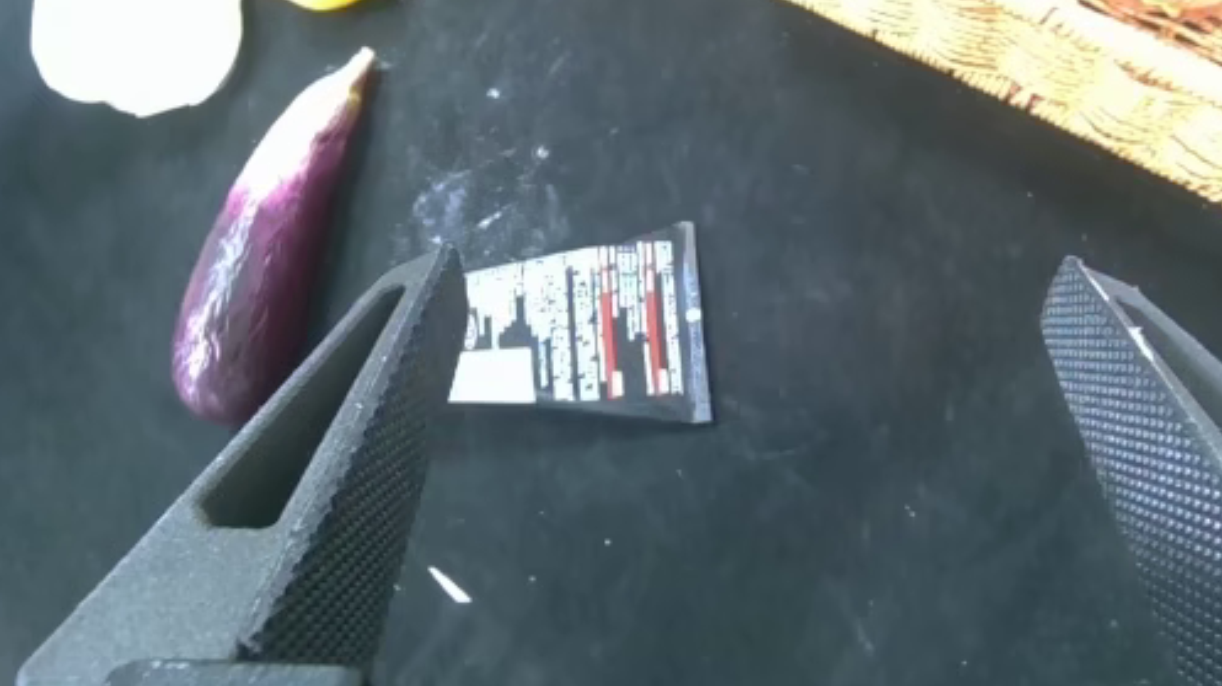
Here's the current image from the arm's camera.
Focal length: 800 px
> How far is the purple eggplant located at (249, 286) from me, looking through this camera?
32.6 centimetres.
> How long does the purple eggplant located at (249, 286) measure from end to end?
14.6 centimetres.
